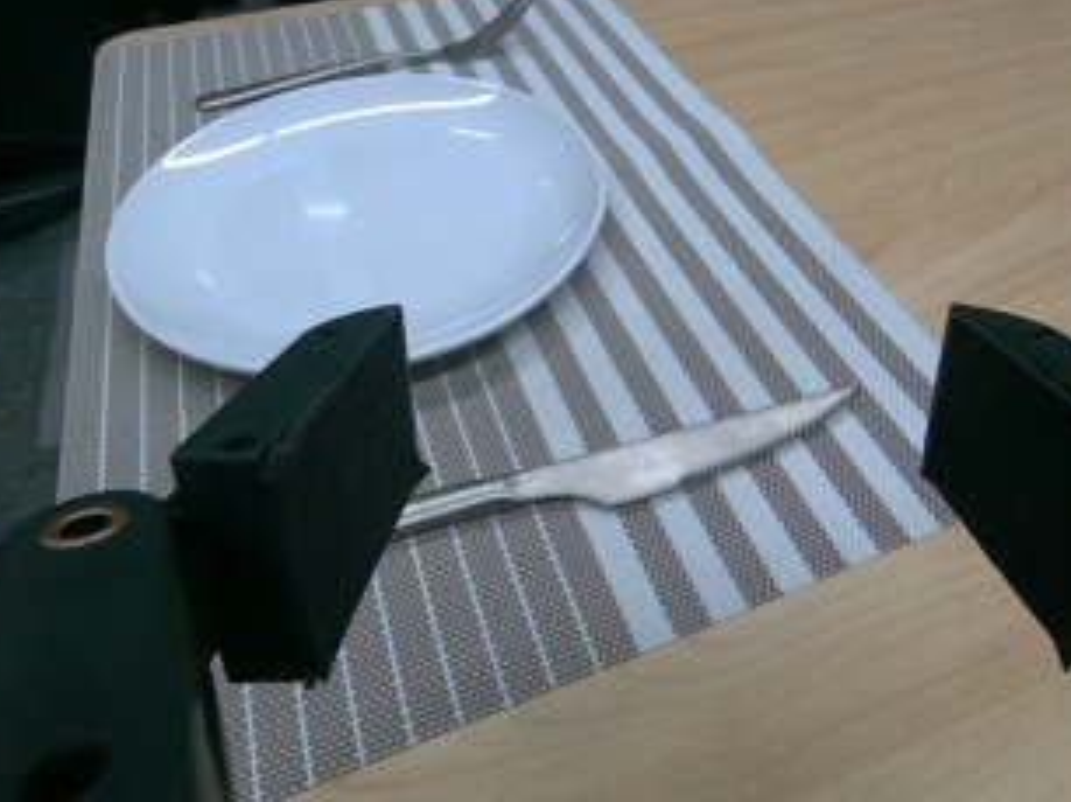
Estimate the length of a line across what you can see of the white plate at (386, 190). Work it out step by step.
Real size ≈ 19.8 cm
Edge pixels: (111, 236), (604, 204)
Apparent size = √((604 − 111)² + (236 − 204)²) = 494 px
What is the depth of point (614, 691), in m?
0.203
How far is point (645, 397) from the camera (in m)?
0.270
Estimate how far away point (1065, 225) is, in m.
0.338
